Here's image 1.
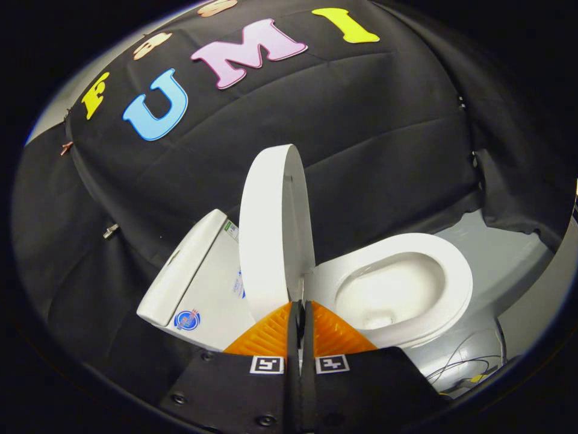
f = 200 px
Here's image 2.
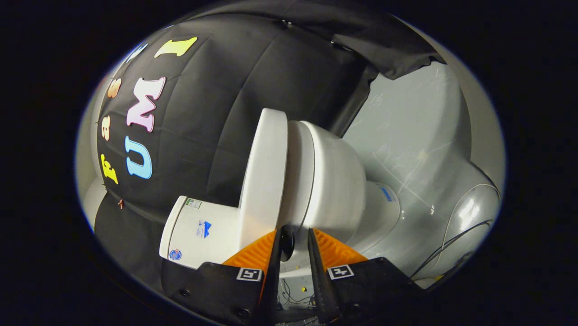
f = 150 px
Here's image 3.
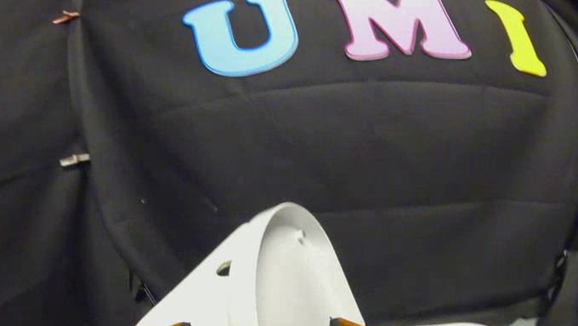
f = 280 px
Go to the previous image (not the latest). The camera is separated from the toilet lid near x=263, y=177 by 5 inches.
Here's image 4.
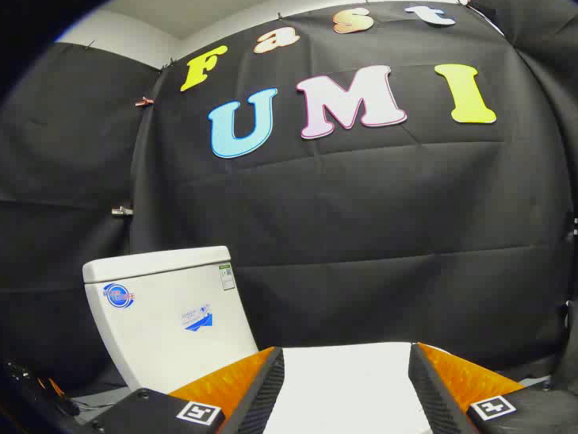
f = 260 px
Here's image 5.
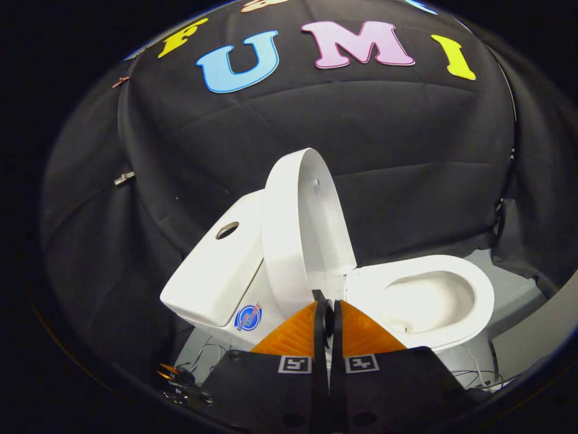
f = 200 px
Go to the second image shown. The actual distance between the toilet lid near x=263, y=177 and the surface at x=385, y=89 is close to 29 inches.
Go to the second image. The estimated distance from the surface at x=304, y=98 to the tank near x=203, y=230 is 28 inches.
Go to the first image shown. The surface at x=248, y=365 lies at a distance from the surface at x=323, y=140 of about 27 inches.
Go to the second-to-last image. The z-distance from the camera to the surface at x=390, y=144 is 29 inches.
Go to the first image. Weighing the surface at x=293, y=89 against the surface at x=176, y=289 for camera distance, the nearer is the surface at x=176, y=289.
